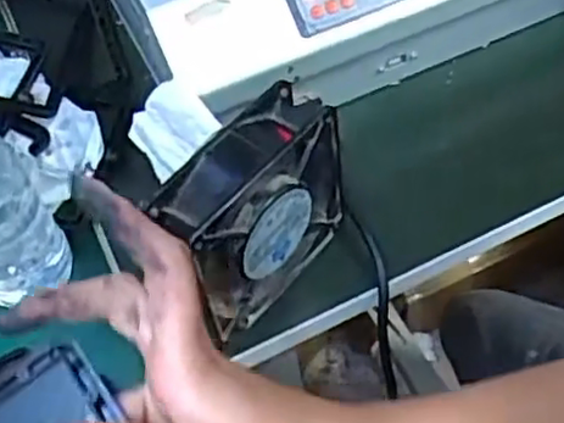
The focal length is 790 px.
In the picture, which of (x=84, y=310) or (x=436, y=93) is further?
(x=436, y=93)

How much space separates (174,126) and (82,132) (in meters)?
0.093

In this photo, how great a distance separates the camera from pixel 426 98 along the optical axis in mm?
612

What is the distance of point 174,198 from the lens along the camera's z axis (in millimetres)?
426

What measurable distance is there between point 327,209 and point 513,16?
0.736 ft

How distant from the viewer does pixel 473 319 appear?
83.8 centimetres

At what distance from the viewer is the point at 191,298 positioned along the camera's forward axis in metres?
0.282

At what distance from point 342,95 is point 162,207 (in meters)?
0.216

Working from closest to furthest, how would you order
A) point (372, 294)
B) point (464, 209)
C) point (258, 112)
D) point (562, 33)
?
1. point (258, 112)
2. point (372, 294)
3. point (464, 209)
4. point (562, 33)

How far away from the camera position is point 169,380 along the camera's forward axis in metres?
0.278

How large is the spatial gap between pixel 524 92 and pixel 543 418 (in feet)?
1.148

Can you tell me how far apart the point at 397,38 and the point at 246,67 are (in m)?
0.112

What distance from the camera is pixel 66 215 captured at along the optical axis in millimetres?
553

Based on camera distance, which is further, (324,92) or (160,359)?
(324,92)

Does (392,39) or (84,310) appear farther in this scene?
(392,39)

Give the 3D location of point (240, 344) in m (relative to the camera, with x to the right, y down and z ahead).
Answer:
(-0.025, 0.081, 0.488)

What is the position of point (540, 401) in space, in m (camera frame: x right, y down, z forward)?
(0.114, 0.084, 0.342)

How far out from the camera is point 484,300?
85.2 centimetres

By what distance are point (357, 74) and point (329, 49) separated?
0.191 ft

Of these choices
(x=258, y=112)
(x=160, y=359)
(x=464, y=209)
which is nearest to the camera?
(x=160, y=359)

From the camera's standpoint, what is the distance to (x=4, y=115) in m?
0.569

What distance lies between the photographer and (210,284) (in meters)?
0.495

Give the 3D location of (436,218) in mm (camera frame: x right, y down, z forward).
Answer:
(113, 5, 573)
